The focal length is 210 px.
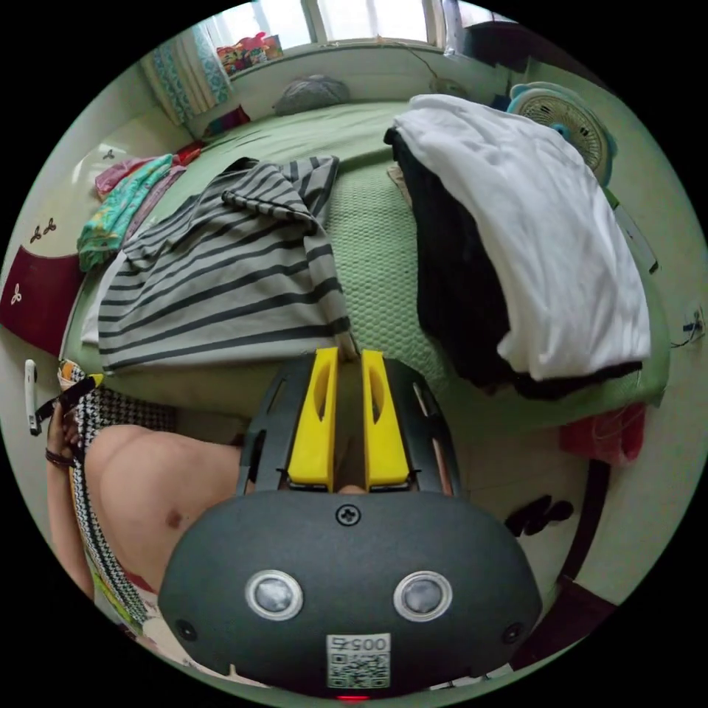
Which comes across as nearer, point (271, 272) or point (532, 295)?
point (532, 295)

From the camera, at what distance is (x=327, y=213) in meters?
0.220

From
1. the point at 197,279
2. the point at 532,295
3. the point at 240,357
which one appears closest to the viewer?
the point at 532,295

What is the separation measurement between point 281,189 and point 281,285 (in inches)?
5.74

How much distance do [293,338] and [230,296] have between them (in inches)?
4.22

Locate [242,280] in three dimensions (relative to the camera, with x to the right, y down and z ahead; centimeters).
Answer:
(-13.0, -8.9, 20.4)

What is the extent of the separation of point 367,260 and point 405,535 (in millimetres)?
218

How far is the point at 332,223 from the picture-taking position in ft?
0.747

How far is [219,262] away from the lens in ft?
0.699

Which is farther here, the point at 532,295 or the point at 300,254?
the point at 300,254

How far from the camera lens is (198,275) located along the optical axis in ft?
0.703

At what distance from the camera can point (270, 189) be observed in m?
0.205

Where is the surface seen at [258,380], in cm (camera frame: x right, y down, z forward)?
(-9.8, 2.1, 19.2)

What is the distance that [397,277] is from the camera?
19.1cm

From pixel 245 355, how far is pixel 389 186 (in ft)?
0.948

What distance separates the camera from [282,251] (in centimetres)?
19.9

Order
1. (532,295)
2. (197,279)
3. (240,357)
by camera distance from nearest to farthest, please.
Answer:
(532,295) → (240,357) → (197,279)

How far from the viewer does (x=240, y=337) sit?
7.61 inches

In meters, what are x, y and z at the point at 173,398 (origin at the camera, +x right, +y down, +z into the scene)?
(-0.269, 0.058, 0.228)

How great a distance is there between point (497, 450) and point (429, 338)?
62.1 cm

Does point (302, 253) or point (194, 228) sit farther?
point (194, 228)

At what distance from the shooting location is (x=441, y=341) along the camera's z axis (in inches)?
6.43

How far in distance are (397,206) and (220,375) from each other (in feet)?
0.965
